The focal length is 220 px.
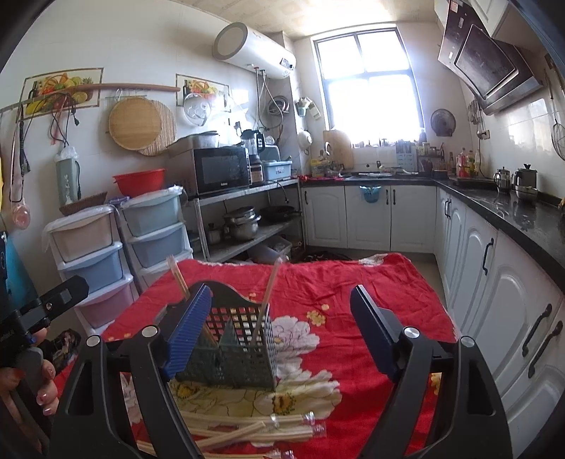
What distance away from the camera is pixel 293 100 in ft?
6.745

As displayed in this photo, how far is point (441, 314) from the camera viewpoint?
1.058 feet

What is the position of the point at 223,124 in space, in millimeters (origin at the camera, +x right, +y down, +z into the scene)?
(-485, -923, 1640)

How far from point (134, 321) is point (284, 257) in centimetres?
135.9

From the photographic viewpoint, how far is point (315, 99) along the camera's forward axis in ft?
7.215

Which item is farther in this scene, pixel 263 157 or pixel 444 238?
pixel 263 157

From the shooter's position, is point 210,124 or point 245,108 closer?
point 210,124

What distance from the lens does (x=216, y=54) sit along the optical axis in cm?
137.1

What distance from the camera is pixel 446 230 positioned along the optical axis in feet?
3.698

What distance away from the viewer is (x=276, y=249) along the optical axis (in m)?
1.697

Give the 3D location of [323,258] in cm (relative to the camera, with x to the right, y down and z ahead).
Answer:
(39.4, 24.4, 197.1)

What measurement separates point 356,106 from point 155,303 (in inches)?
101.72

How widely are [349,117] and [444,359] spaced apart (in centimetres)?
262.1

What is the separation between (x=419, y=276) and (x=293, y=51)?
2.929 meters

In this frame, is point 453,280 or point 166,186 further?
point 166,186

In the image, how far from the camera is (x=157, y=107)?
1.076 meters

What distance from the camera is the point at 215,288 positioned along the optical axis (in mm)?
297

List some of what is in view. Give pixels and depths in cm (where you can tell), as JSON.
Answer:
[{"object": "black counter", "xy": [511, 219]}, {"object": "microwave", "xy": [219, 170], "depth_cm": 117.9}]
